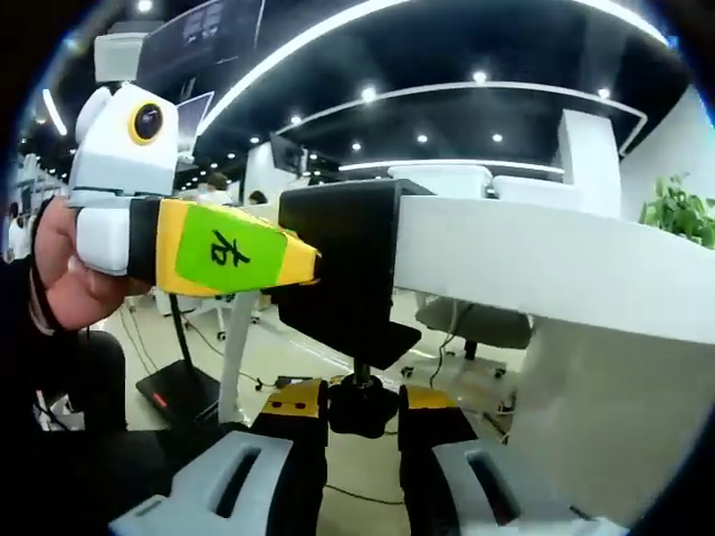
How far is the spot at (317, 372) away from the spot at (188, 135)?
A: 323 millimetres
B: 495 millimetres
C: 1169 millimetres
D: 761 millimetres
C
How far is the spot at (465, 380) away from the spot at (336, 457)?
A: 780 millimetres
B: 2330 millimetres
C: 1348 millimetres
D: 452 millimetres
A
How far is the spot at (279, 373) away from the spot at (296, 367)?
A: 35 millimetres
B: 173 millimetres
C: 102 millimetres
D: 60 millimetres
C
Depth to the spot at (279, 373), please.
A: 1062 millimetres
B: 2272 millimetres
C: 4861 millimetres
A
